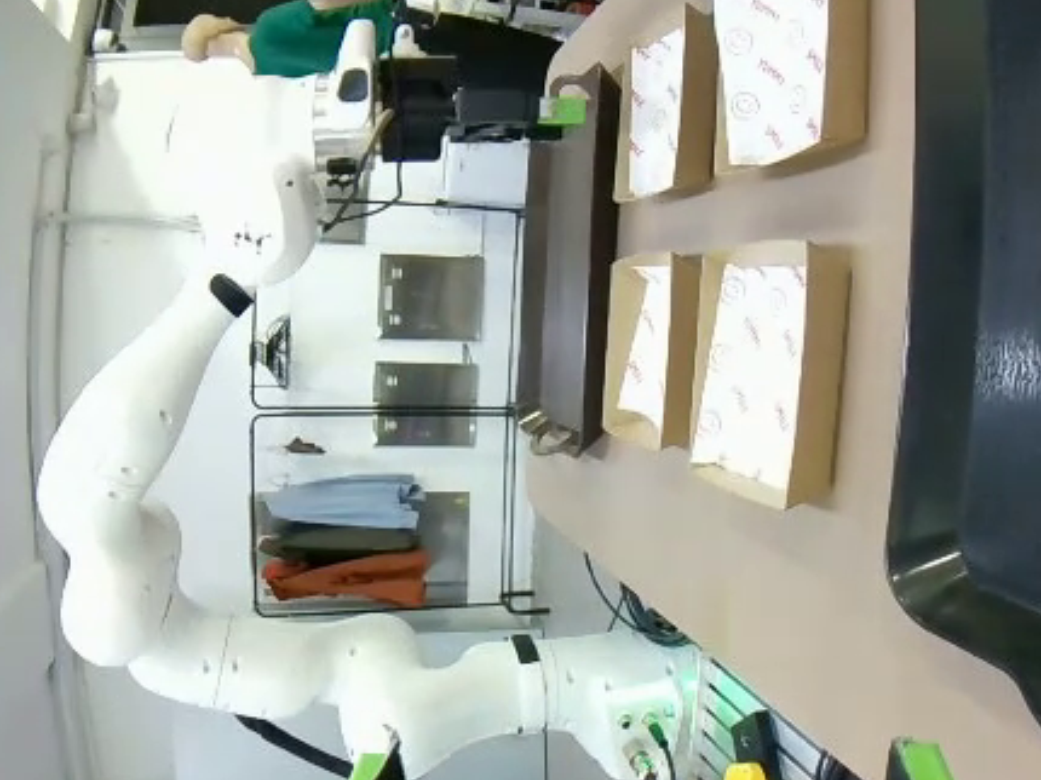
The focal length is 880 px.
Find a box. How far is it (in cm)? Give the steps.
Position in the image: (773, 296)
Opposite edges: (759, 501), (778, 240)
Size in pixels = √((778 − 759)² + (501 − 240)²) = 262 px
True size ≈ 14.9 cm
Depth = focal length × true size ÷ size in pixels = 880 × 14.9 ÷ 262 = 50.0 cm
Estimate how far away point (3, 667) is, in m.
2.819
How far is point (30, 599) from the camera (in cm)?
314.6
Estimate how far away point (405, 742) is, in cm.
88.6
